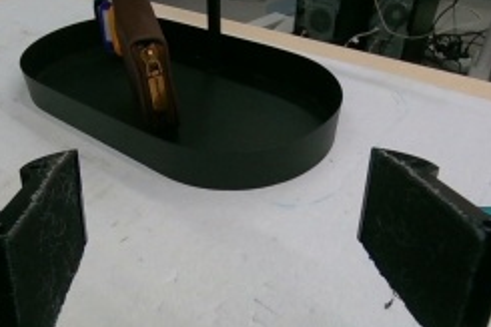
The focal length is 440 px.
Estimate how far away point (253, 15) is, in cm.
233.7
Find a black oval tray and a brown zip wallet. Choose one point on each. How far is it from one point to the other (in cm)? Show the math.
Black oval tray: pixel (261, 103), depth ≈ 35.6 cm
Brown zip wallet: pixel (143, 45), depth ≈ 26.9 cm
Offset across the image ≈ 8.9 cm
Depth offset = 35.6 - 26.9 = 8.7 cm
Straight-line distance = sqrt(offset across the image^2 + depth offset^2) = sqrt(8.9^2 + 8.7^2) = 12.4 cm
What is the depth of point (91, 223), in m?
0.264
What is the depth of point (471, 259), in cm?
7.2
